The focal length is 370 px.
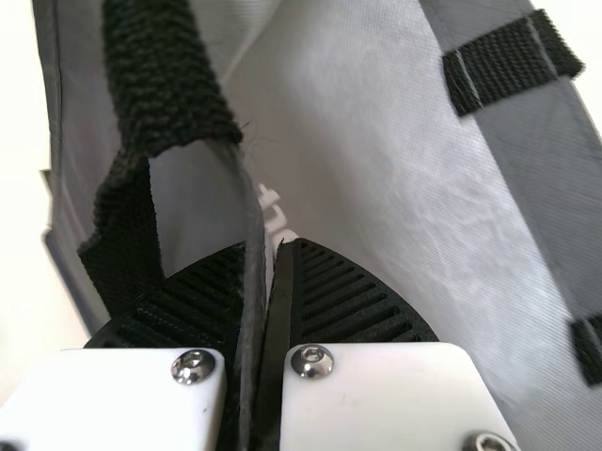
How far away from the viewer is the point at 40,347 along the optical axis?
0.358 metres

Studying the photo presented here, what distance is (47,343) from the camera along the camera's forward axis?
1.184ft

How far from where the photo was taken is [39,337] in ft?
1.180

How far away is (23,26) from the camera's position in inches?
16.50

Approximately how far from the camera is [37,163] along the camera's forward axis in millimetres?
395

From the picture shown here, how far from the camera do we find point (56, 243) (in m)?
0.380

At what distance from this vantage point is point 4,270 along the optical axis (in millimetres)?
361

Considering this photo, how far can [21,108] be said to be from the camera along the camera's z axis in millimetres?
401
